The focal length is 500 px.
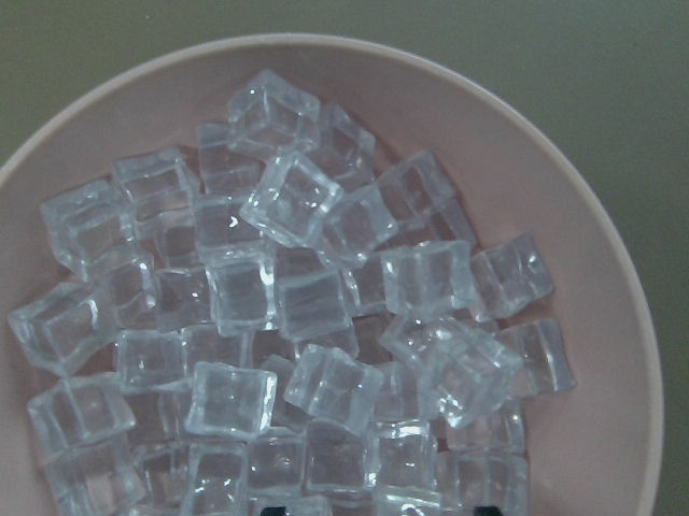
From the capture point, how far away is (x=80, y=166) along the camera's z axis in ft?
0.50

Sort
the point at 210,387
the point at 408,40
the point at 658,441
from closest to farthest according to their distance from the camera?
the point at 658,441 → the point at 210,387 → the point at 408,40

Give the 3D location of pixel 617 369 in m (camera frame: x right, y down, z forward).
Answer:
(0.081, 0.032, 0.148)

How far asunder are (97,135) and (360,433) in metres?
0.12

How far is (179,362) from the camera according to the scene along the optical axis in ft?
0.56

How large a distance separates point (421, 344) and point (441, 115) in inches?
2.94

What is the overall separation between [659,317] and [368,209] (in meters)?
0.16

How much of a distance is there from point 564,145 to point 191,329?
191 millimetres

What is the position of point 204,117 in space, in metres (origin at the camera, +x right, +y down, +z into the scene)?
(-0.047, -0.047, 0.165)

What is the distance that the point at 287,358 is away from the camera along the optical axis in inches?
6.57

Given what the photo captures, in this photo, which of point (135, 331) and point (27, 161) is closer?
point (27, 161)

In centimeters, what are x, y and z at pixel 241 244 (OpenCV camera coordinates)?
(-3.5, -0.6, 16.9)

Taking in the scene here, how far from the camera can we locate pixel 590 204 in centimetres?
14.2

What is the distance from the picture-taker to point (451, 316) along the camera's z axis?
0.17 meters

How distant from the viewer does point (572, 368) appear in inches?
6.41

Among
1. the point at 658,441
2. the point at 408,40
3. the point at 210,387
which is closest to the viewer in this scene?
the point at 658,441

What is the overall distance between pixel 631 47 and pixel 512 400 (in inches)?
7.54

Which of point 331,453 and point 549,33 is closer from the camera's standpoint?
point 331,453

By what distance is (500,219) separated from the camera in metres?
0.18

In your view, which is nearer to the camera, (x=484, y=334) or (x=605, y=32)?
(x=484, y=334)

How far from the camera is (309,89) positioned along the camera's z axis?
162 mm

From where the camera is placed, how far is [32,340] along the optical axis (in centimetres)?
15.8

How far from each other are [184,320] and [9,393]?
0.06 meters
